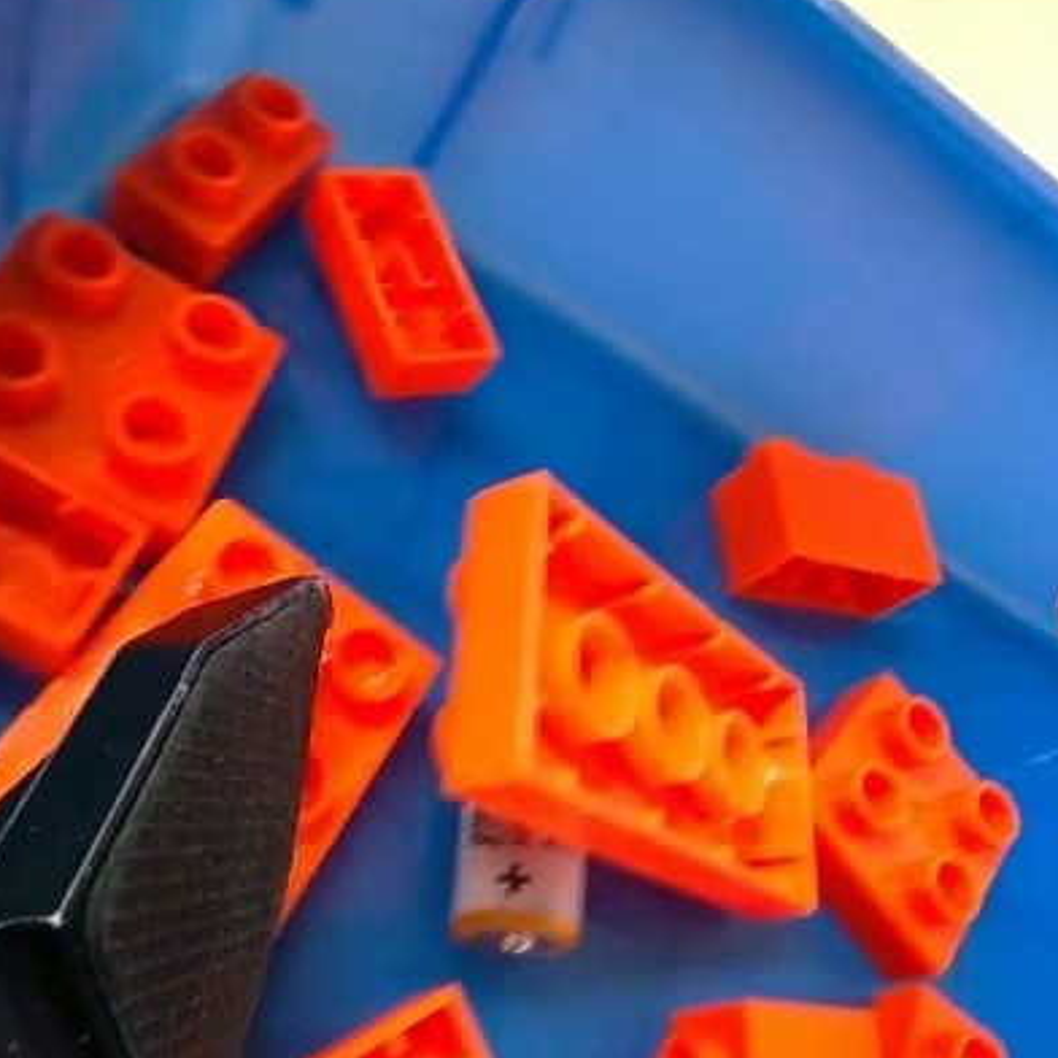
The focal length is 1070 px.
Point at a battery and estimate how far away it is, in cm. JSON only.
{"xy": [514, 892], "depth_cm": 12.2}
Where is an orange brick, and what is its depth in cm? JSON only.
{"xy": [616, 708], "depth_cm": 11.9}
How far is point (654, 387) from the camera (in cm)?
19.1
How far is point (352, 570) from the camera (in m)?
0.14
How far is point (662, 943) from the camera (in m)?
0.14
